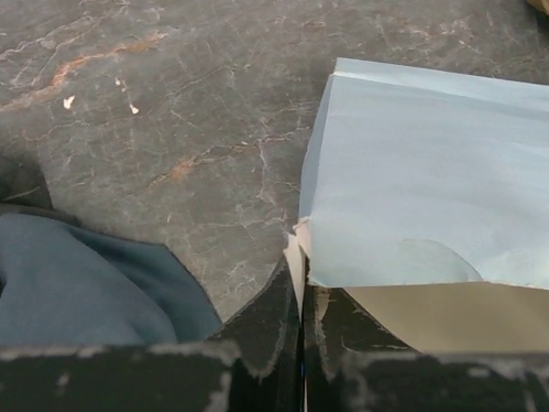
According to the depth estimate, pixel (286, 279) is 11.6 cm from the camera.
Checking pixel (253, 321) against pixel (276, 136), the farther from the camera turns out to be pixel (276, 136).
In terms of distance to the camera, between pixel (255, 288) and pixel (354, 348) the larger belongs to pixel (255, 288).
